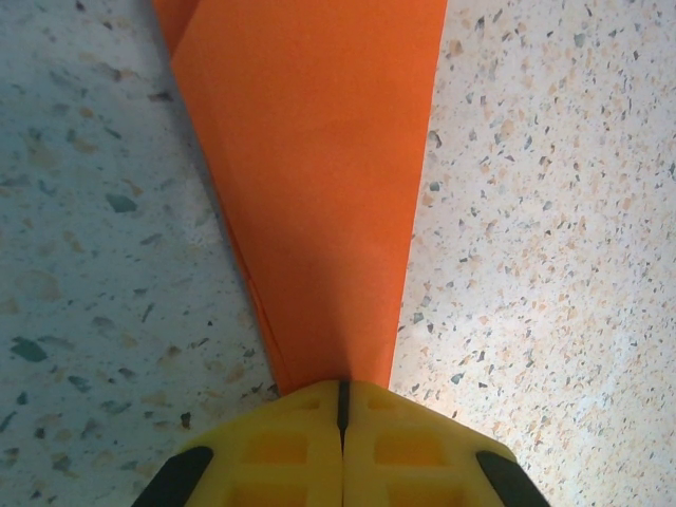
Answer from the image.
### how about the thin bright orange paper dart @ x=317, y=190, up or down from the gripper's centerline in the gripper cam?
Up.

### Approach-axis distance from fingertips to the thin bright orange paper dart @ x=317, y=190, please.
Approx. 0.2 inches.

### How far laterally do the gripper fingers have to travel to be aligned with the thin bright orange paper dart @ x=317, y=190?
Left 0.2 inches.

